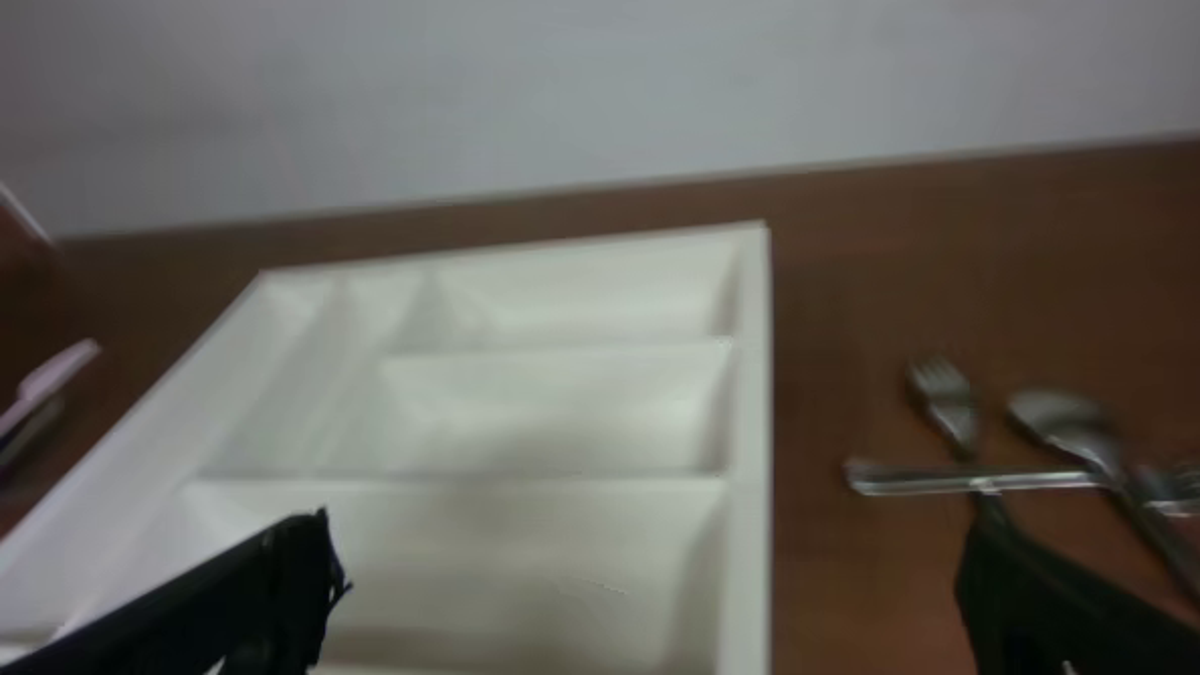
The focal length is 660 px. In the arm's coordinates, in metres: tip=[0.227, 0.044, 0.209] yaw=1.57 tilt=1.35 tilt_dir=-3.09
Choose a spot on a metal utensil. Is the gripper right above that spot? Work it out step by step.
Metal utensil: at (1057, 415)
Spot straight below the gripper: below the picture
Offset right in the picture ≈ 0.184 m
Offset up in the picture ≈ 0.190 m
Picture right, in the arm's axes = (cos(yaw), sin(yaw)) = (cos(1.57), sin(1.57)) = (0.001, 1.000)
Picture up, in the arm's axes = (-sin(yaw), cos(yaw)) = (-1.000, 0.001)
Move = offset right · picture right + offset up · picture up = 0.184 · (0.001, 1.000) + 0.190 · (-1.000, 0.001) = (-0.190, 0.184) m
New position = tip + move = (0.227, 0.044) + (-0.190, 0.184) = (0.037, 0.228) m
Distance to move = √((-0.190)² + 0.184²) = 0.264 m
Lined up (within 0.02 m)? 0.264 ≥ 0.02, so no
